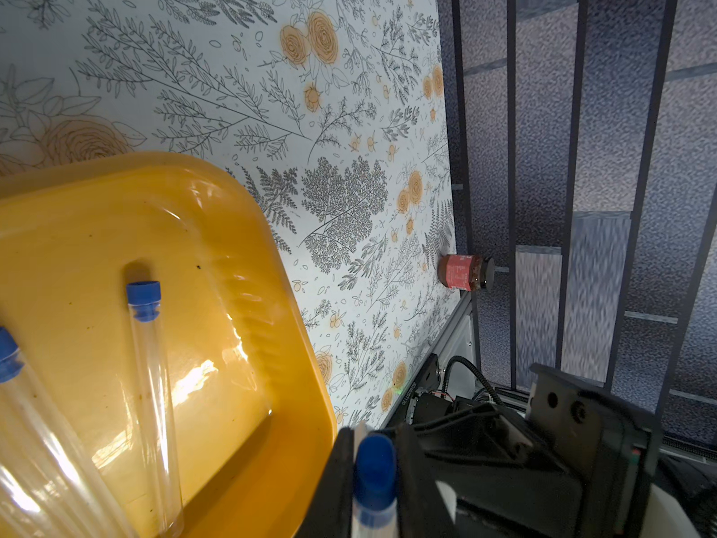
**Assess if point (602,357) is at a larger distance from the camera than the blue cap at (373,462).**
yep

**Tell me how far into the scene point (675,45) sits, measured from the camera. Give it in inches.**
approximately 14.3 in

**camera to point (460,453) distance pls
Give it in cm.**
approximately 15.4 cm

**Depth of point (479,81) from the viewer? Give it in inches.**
approximately 20.0 in

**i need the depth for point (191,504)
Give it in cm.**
approximately 22.2 cm

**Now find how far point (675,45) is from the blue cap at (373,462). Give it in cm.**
approximately 58.0 cm

